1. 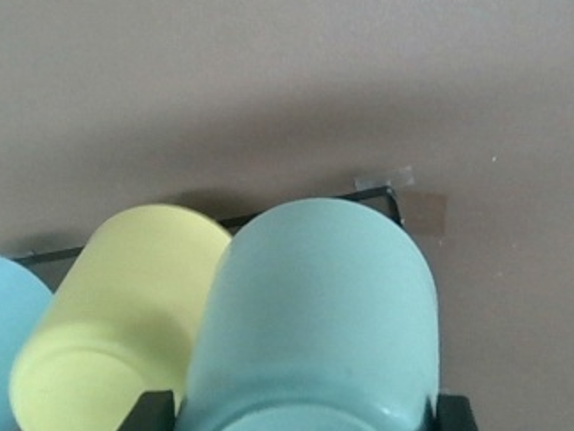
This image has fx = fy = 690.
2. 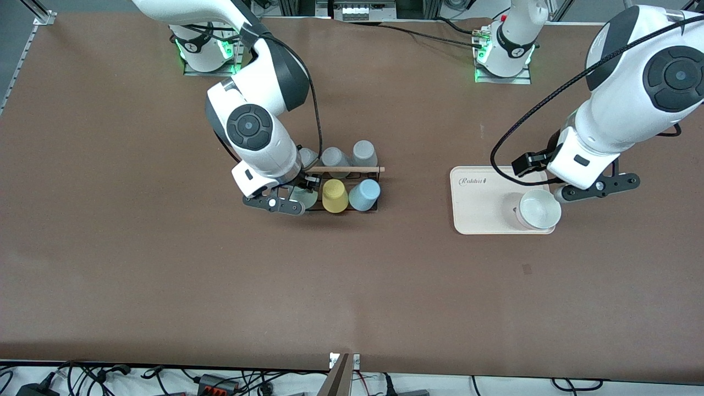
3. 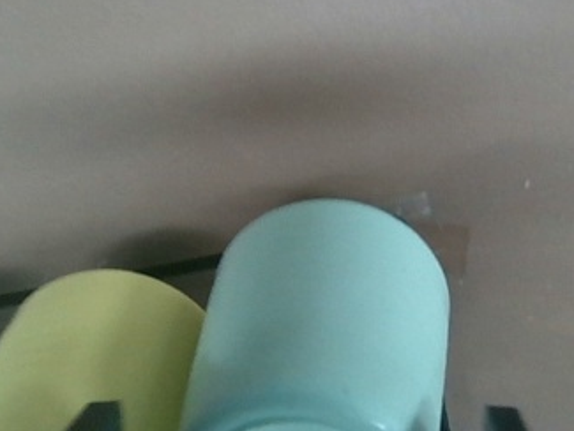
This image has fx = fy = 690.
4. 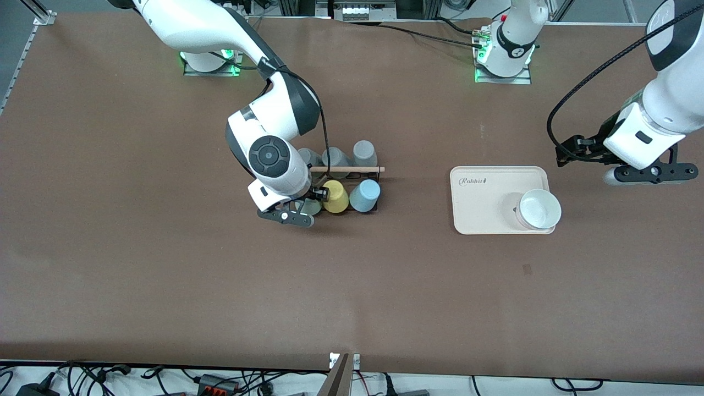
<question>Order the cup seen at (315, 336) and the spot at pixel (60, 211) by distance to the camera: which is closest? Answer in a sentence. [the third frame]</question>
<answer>The cup seen at (315, 336) is in front.</answer>
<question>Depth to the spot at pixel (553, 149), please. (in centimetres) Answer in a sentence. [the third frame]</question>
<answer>The spot at pixel (553, 149) sits about 27.7 centimeters away.</answer>
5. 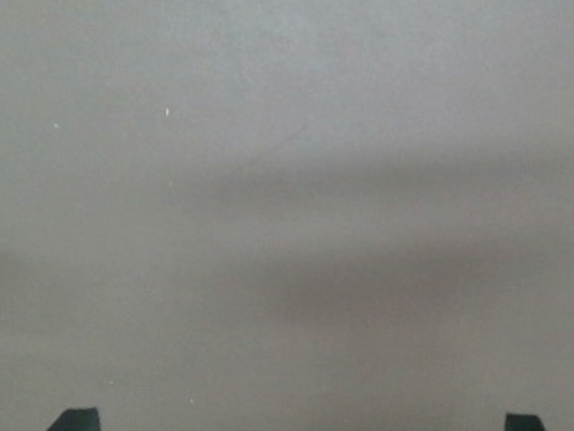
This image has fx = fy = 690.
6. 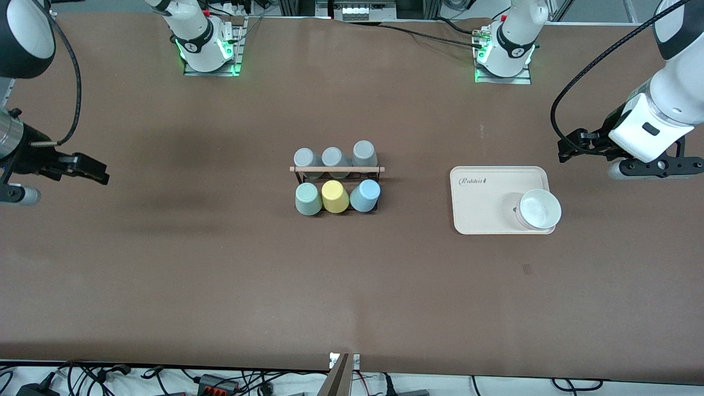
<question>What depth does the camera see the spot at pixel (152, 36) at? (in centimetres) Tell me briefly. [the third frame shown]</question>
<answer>28.0 centimeters, roughly.</answer>
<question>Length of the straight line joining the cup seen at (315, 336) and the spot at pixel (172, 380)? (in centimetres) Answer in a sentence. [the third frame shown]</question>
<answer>My estimate is 5.1 centimeters.</answer>
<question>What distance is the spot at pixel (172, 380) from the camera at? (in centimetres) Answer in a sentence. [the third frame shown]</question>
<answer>The spot at pixel (172, 380) sits about 19.5 centimeters away.</answer>
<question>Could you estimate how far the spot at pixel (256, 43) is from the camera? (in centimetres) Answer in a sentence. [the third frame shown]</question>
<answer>The spot at pixel (256, 43) sits about 27.6 centimeters away.</answer>
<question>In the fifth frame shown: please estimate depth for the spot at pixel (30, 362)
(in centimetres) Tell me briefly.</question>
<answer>Looks like 59.6 centimeters.</answer>
